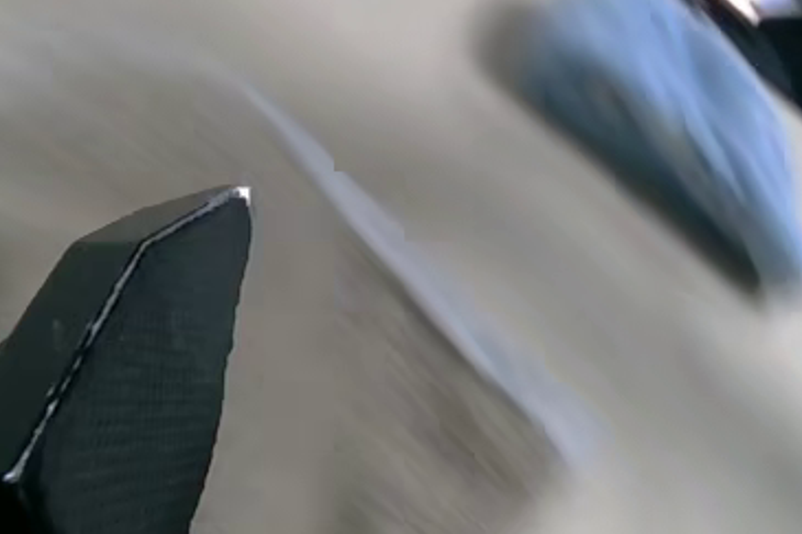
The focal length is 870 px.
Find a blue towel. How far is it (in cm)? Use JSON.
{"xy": [629, 71], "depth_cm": 37.0}
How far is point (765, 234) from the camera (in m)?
0.369
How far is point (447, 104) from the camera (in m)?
0.337
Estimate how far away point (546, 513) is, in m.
0.209
